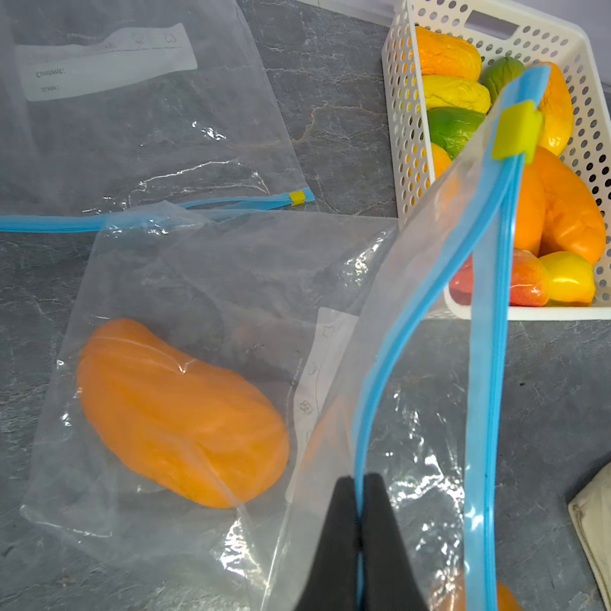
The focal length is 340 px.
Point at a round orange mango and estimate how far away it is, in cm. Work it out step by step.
Location: (184, 421)
Endpoints: (78, 367), (282, 472)
Apparent size = sqrt((282 - 78)^2 + (472 - 367)^2) = 229 px
True size: about 15.8 cm
Depth = focal length * true size / apparent size = 340 * 15.8 / 229 = 23.5 cm
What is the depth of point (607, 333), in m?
0.44
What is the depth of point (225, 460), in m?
0.23
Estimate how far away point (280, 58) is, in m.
0.37
